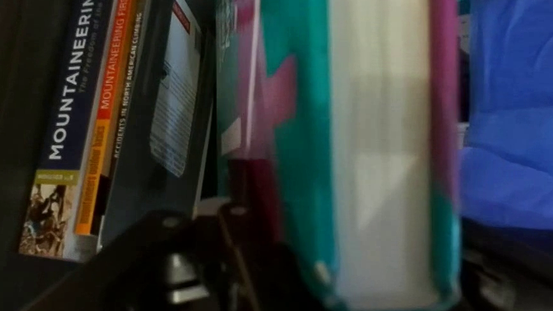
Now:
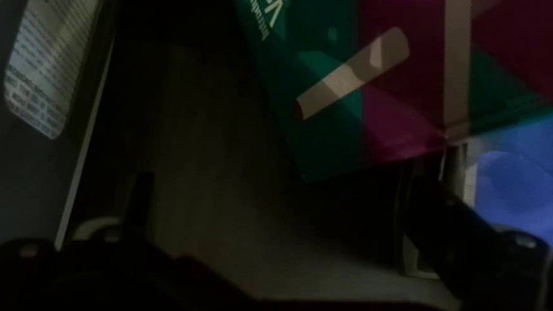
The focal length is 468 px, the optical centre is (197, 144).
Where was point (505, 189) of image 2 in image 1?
[473, 171]
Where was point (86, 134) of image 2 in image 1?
[199, 173]
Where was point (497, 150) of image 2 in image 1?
[465, 146]
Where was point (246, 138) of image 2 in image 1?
hidden
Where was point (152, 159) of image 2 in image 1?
hidden
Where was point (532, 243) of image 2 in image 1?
on the gripper
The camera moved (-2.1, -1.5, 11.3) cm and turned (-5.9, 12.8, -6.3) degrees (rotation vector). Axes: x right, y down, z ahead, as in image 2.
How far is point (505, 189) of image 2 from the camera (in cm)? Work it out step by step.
Same point in image 1: (473, 171)
Lens distortion: small
Corrected for the turn = (473, 171) rotated by (5.9, -12.8, 6.3) degrees = (345, 144)
Shift in x = 345 - 505 = -160 px
Pixels from centre = 345 - 197 = 148 px
Depth = (focal length * move right - pixels from centre * move ahead) / shift = (468 * (-2.1) - 148 * 11.3) / (-160) = (-982.8 - 1672.4) / (-160) = -2655.2 / (-160) = 16.6 cm
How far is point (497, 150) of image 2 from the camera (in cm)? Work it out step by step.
Same point in image 1: (465, 146)
Lens distortion: small
Corrected for the turn = (465, 146) rotated by (5.9, -12.8, 6.3) degrees = (341, 121)
Shift in x = 341 - 497 = -156 px
Pixels from centre = 341 - 197 = 144 px
Depth = (focal length * move right - pixels from centre * move ahead) / shift = (468 * (-2.1) - 144 * 11.3) / (-156) = (-982.8 - 1627.2) / (-156) = -2610 / (-156) = 16.7 cm
